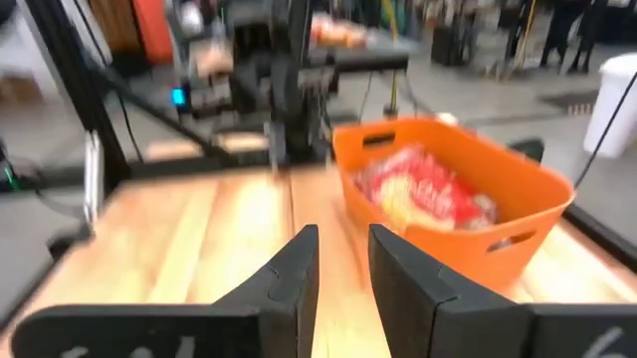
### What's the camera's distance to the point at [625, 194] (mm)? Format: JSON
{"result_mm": 1815}

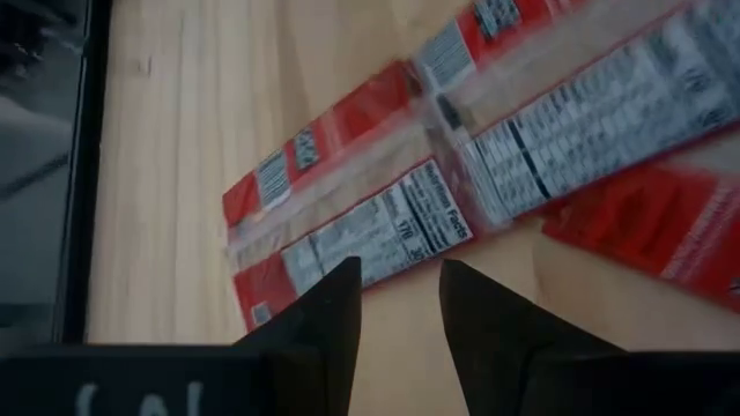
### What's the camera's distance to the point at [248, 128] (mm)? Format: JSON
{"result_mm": 278}

